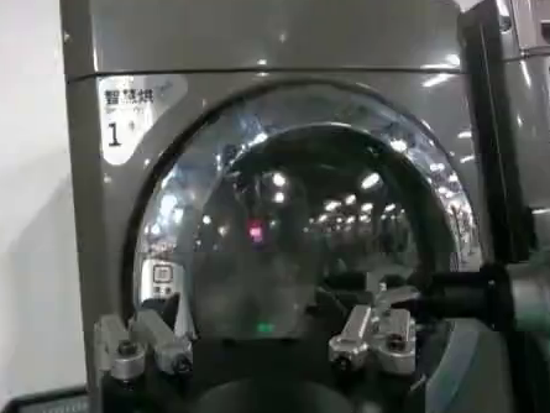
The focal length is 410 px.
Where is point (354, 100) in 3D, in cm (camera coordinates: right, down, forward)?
(12.1, -16.4, 65.0)

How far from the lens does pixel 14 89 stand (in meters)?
1.193

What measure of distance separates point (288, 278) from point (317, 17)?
41.4cm

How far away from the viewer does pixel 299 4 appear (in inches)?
25.31

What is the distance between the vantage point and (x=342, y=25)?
0.663 meters

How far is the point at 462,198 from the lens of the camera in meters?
0.696

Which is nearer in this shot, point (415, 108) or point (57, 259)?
point (415, 108)

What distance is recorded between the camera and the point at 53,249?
1.197m

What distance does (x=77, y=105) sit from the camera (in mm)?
555

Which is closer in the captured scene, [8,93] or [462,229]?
[462,229]

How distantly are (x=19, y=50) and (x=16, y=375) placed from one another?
1008 millimetres

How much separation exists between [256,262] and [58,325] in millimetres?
881

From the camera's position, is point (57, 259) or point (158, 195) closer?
point (158, 195)

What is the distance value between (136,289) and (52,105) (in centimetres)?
96.3

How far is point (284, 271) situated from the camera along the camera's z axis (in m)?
0.652

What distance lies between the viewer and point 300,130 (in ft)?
2.056

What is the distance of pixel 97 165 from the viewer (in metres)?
0.547

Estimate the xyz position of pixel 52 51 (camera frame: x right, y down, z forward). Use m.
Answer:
(-0.722, -0.504, 1.241)

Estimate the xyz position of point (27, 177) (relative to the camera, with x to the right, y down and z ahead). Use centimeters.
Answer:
(-77.0, -9.0, 118.8)

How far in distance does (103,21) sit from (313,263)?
480mm

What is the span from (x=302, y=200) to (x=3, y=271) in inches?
39.59
